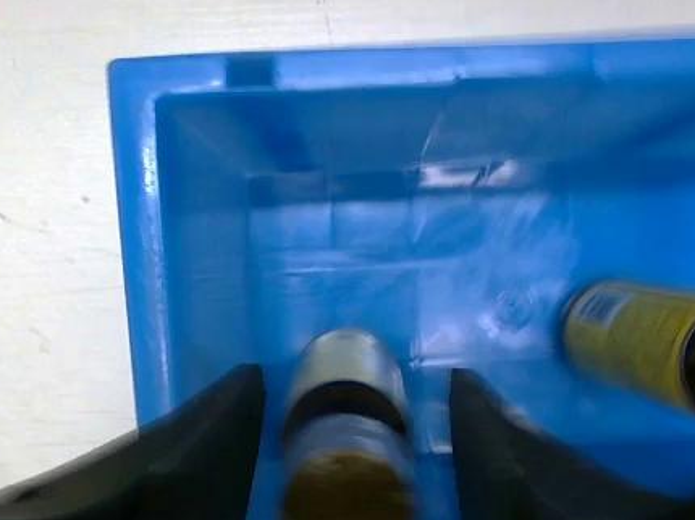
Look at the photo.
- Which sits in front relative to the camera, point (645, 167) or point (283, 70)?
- point (283, 70)
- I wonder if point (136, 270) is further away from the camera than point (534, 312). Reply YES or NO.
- NO
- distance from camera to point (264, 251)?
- 272 millimeters
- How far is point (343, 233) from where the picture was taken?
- 272 millimeters
